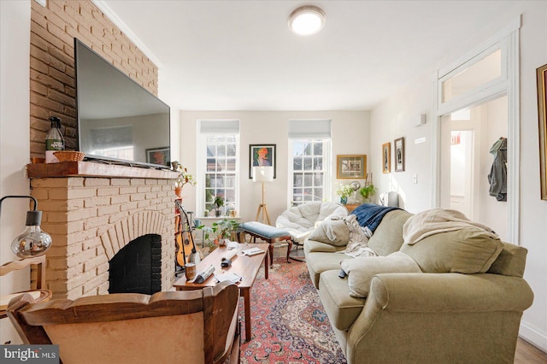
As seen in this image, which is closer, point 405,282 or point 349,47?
point 405,282

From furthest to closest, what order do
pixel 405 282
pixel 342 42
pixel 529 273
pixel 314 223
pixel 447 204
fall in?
pixel 314 223 → pixel 447 204 → pixel 342 42 → pixel 529 273 → pixel 405 282

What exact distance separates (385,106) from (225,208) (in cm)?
356

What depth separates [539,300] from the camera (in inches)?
67.6

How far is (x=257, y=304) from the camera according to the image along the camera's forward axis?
231 cm

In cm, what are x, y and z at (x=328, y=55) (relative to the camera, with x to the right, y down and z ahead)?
(62, -141, 264)

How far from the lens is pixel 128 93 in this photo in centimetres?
195

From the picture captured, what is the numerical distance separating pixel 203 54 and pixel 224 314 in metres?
2.72

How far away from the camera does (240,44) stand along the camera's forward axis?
2.40 meters

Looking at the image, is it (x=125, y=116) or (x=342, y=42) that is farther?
(x=342, y=42)

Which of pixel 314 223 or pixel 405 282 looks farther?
pixel 314 223

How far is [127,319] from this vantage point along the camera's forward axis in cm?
63

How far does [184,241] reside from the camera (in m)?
3.29

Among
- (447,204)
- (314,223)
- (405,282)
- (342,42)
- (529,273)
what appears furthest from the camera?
(314,223)

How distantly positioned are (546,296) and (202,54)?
365cm

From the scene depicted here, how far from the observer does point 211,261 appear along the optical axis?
2436mm

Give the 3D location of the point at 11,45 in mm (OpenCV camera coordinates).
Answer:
(-1382, -719, 1241)

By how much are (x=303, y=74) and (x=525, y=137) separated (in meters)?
2.28

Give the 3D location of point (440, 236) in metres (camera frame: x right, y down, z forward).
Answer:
(1.15, 0.37, 1.61)

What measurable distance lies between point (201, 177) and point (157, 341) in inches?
172

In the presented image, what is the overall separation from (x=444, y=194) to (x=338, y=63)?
201cm

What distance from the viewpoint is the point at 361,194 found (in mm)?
4410

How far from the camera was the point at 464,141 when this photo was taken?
3867 millimetres
